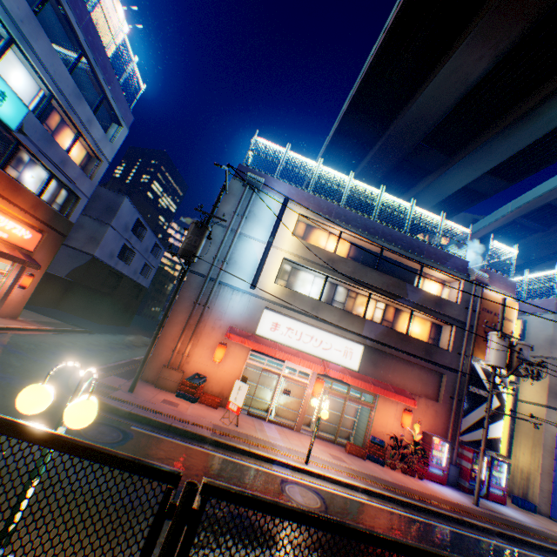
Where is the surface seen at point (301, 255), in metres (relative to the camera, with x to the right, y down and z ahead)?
(1.32, -1.32, 15.98)

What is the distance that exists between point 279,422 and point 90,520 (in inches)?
422

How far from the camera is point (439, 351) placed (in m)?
16.3

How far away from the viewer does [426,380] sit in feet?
52.9

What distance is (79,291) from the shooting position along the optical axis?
2958 cm

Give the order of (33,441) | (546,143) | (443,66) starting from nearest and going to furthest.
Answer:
1. (33,441)
2. (443,66)
3. (546,143)

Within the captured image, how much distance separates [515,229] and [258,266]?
32.5 m

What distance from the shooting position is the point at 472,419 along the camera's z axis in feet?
51.3

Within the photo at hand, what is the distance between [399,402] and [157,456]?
12.8 meters

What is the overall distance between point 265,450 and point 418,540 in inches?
196

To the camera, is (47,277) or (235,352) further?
(47,277)

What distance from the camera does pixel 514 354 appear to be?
44.5 feet

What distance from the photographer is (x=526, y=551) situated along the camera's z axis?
9844 mm

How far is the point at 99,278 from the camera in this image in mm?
25766

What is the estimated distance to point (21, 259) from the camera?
585 inches

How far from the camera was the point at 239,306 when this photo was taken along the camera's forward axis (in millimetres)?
14766

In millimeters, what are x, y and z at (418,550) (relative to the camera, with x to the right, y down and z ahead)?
(1015, 1976, 2023)

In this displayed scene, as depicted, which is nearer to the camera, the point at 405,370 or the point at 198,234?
the point at 198,234

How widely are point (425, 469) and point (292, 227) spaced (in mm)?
13987

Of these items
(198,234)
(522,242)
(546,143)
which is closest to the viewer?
(198,234)

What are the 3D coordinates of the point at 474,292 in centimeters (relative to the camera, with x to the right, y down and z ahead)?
(1208, 88, 1714)

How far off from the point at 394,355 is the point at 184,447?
480 inches
